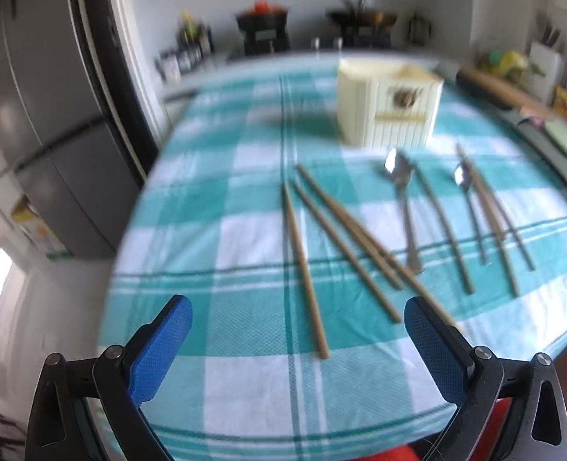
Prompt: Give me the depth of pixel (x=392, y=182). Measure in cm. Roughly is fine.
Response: ~33 centimeters.

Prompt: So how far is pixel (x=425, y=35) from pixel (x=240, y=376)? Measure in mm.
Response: ~1518 millimeters.

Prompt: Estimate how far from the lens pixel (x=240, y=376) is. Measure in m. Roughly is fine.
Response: ~0.19 meters.

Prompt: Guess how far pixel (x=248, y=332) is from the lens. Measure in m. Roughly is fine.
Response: ~0.22 meters.

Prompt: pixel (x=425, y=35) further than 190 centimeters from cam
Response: No.

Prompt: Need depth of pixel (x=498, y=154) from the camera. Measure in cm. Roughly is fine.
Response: ~36 centimeters.

